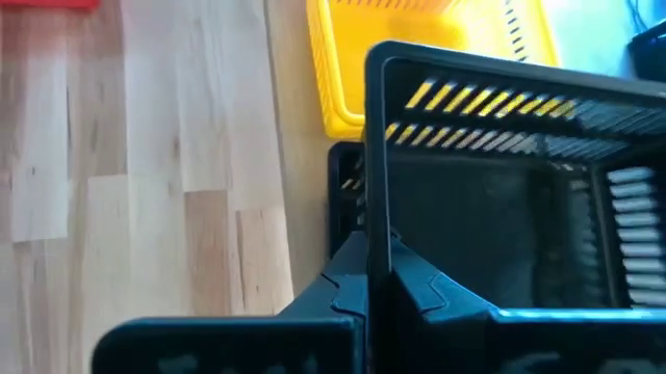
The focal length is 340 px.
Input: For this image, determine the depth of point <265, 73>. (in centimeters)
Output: 36.3 centimeters
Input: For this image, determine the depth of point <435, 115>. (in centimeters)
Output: 13.8 centimeters
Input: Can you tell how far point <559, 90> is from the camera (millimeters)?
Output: 125 millimeters
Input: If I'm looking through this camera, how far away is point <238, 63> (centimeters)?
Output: 35.4 centimeters
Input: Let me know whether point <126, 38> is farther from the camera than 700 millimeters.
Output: no
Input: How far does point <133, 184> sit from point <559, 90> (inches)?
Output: 12.5 inches
